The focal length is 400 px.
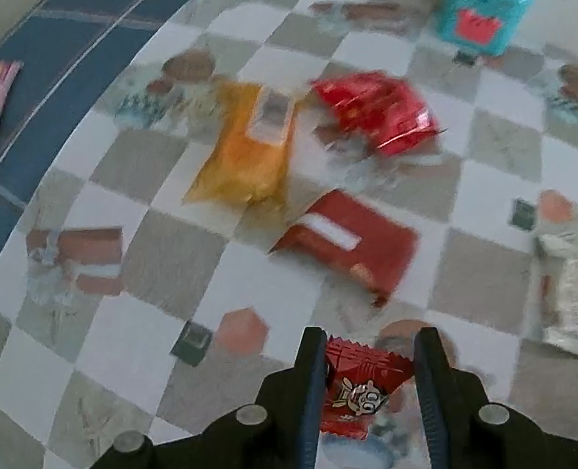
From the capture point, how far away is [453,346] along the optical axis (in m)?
0.219

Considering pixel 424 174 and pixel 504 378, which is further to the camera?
pixel 424 174

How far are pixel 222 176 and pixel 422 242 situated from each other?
132 mm

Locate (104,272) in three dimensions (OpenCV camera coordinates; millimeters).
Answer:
(-126, 25, 252)

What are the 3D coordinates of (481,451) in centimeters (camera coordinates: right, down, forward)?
(3.5, 4.2, 6.2)

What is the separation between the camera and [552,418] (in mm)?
192

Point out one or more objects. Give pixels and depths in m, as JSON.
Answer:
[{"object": "red candy", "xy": [362, 393], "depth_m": 0.117}, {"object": "teal box", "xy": [483, 6], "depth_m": 0.279}, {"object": "table", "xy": [60, 127], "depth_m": 0.312}, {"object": "orange bag", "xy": [247, 147], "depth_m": 0.238}, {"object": "red bag", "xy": [378, 111], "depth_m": 0.259}, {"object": "red pack", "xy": [352, 245], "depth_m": 0.225}]

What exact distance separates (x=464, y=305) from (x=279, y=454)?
19.5cm

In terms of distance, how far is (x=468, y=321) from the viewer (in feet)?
0.738

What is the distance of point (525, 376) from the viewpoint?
0.206 m

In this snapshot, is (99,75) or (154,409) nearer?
(154,409)

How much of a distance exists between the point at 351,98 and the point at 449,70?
124mm

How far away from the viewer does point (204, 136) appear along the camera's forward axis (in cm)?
29.5

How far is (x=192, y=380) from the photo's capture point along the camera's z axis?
0.723ft

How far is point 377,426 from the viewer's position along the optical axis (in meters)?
0.203

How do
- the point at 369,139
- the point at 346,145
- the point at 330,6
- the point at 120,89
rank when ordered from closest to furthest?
the point at 369,139, the point at 346,145, the point at 120,89, the point at 330,6

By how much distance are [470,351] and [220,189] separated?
179 millimetres

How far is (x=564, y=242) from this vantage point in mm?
241
